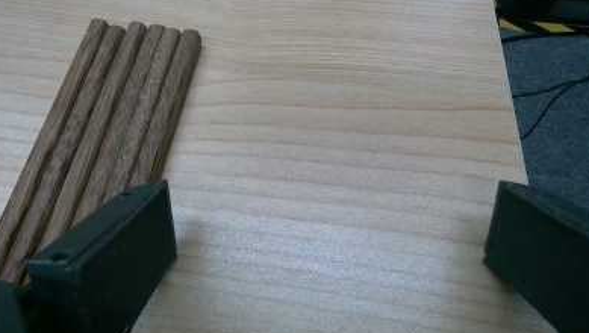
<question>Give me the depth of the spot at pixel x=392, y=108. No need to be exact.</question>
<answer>120 mm</answer>
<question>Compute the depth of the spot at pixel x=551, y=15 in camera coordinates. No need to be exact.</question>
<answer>1013 mm</answer>
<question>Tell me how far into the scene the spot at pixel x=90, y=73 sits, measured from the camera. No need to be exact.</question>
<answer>123 mm</answer>
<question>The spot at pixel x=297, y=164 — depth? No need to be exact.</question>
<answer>110 mm</answer>
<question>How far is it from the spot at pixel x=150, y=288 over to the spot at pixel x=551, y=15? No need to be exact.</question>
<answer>1355 mm</answer>
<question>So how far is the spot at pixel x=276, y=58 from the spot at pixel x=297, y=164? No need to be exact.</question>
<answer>49 mm</answer>
